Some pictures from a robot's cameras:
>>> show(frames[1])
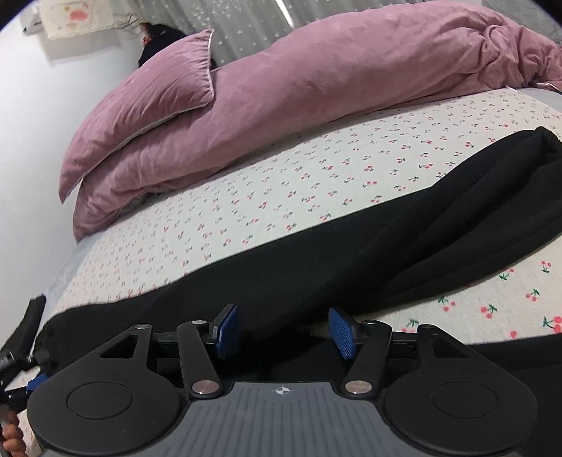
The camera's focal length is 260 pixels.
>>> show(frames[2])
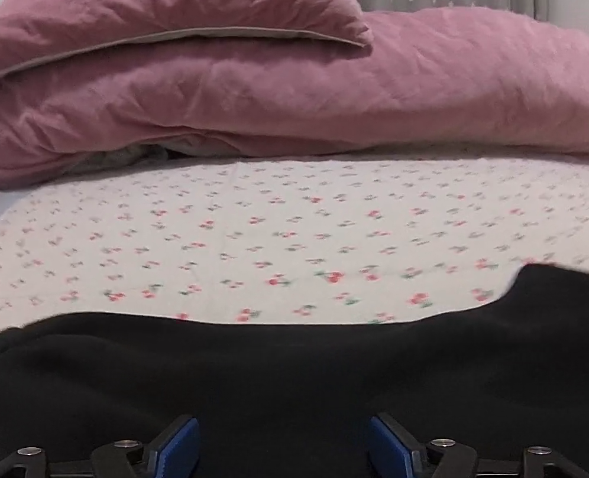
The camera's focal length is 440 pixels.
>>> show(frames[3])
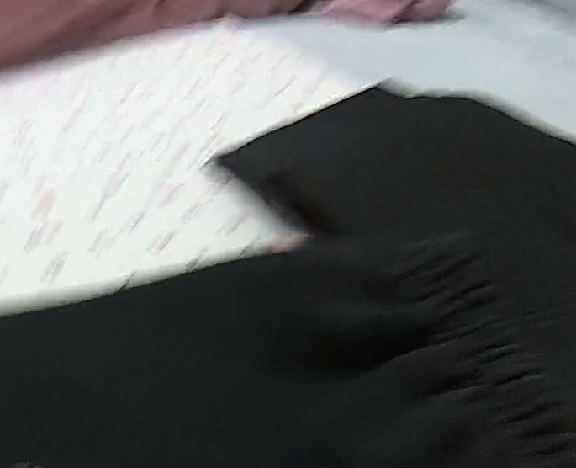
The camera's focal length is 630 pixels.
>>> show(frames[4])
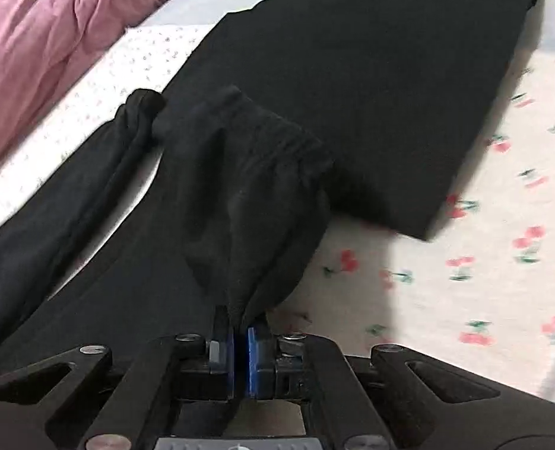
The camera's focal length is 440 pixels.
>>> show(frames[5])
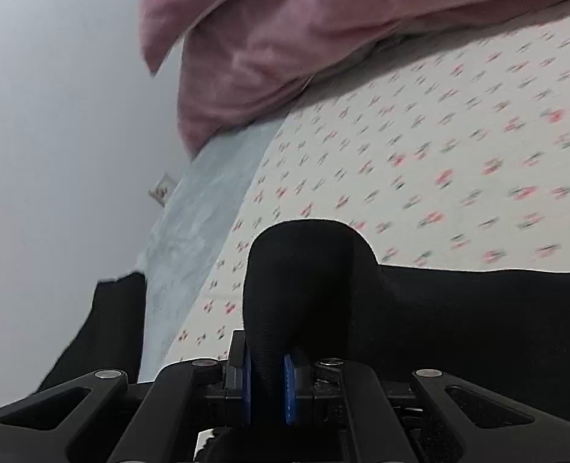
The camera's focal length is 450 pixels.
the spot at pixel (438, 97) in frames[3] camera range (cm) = 44.8
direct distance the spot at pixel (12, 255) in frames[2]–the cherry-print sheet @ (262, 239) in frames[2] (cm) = 23.5
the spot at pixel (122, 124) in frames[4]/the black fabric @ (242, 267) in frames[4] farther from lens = spot at pixel (122, 124) in frames[4]
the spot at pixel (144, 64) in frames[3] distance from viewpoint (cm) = 58.7
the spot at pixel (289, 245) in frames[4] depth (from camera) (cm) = 15.0
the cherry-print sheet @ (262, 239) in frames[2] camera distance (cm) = 34.8
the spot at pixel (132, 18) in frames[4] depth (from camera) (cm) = 66.0
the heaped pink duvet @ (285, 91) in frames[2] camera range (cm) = 52.0
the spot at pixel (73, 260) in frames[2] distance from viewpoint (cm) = 33.3
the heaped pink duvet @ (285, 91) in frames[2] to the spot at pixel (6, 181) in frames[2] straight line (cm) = 40.2
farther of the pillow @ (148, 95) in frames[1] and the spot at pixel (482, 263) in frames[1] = pillow @ (148, 95) in frames[1]
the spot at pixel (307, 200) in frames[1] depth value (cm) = 29.9
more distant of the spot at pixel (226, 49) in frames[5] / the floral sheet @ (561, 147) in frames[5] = spot at pixel (226, 49) in frames[5]
